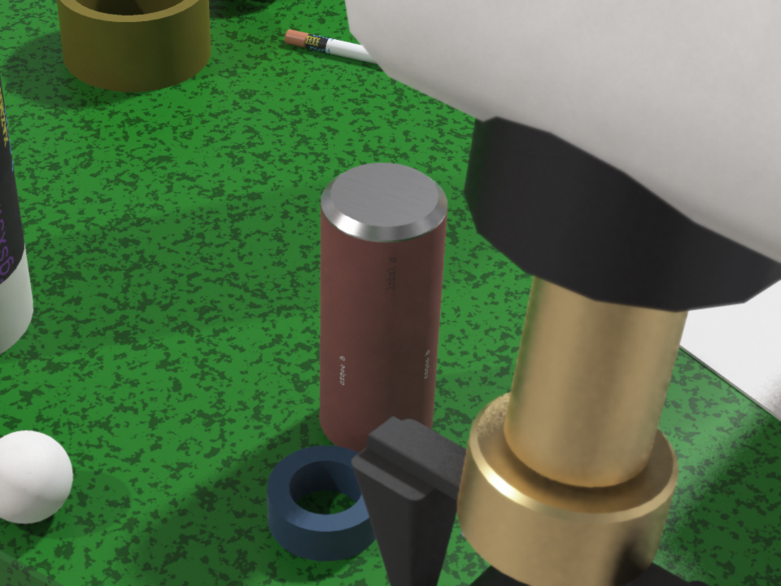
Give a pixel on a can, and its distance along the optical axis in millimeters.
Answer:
(379,299), 667 millimeters

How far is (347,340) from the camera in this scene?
687 mm

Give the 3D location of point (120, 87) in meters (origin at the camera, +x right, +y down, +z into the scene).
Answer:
(-0.162, -0.124, 0.961)

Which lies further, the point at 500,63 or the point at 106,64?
the point at 106,64

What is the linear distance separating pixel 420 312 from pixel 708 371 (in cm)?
18.2

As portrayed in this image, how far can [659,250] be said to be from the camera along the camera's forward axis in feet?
1.166

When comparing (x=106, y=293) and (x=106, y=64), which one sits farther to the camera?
(x=106, y=64)

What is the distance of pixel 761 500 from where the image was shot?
721 mm

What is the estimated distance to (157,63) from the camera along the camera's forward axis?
95.4 cm

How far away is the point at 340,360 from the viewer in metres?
0.697

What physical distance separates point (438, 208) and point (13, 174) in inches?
8.57

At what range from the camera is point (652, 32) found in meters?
0.311

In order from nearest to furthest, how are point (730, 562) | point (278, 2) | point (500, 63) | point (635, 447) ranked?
point (500, 63) → point (635, 447) → point (730, 562) → point (278, 2)

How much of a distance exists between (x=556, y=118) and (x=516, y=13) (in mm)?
26

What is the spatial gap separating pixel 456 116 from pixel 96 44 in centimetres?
21.8

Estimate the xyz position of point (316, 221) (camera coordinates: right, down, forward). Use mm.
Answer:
(-41, -39, 870)

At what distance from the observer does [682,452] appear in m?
0.742

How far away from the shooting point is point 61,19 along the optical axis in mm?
959
